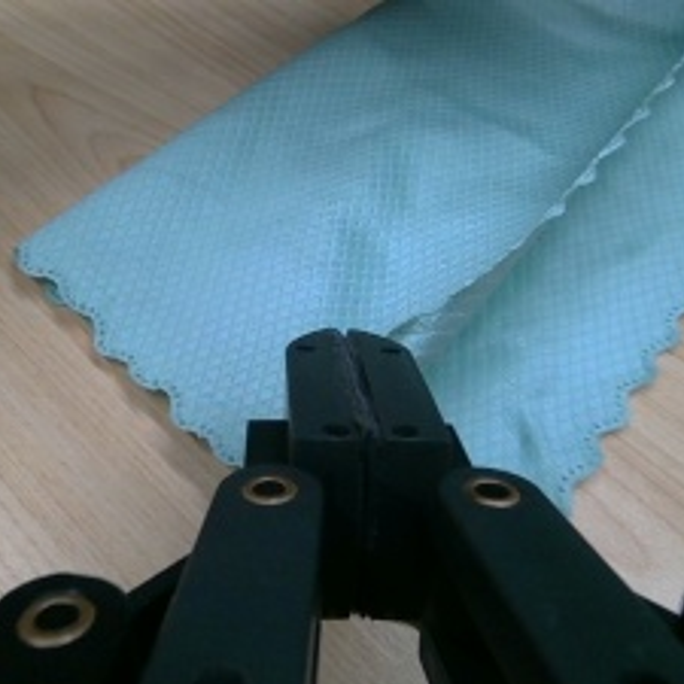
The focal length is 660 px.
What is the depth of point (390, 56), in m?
0.20
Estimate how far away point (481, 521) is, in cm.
6.6
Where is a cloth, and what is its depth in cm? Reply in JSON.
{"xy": [475, 190], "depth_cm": 17.3}
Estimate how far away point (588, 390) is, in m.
0.14
